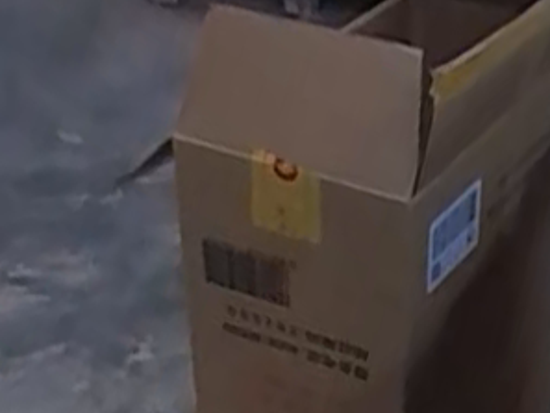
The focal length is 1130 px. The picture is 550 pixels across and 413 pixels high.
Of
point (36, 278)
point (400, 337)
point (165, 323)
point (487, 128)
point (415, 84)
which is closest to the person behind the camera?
point (415, 84)

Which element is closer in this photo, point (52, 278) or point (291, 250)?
point (291, 250)

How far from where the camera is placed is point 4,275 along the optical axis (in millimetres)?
1899

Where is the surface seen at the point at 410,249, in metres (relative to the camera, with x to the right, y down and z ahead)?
(0.121, 0.038, 1.010)

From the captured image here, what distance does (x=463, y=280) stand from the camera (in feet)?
3.849

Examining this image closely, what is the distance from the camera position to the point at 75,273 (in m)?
1.931

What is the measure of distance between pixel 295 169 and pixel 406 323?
179 millimetres

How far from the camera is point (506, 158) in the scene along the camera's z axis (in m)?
1.230

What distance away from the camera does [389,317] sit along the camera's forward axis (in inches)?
41.27

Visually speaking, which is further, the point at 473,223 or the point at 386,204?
the point at 473,223

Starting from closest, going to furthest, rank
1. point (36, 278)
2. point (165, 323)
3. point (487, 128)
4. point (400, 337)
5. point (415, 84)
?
point (415, 84) → point (400, 337) → point (487, 128) → point (165, 323) → point (36, 278)

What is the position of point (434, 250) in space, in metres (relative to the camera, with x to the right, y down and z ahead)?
(0.149, 0.041, 1.050)

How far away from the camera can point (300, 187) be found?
3.362ft

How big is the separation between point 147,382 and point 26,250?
46.9 cm

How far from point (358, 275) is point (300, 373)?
0.147m

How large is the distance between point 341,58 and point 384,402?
332 mm

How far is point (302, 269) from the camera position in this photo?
1062 millimetres

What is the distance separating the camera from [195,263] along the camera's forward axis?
3.759 ft

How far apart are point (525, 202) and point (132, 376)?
667 mm

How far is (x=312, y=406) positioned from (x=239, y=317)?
117 mm

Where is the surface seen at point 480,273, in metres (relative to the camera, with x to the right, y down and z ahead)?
(0.215, 0.070, 1.172)

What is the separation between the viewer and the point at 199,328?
120.3 centimetres

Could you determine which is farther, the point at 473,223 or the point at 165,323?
the point at 165,323
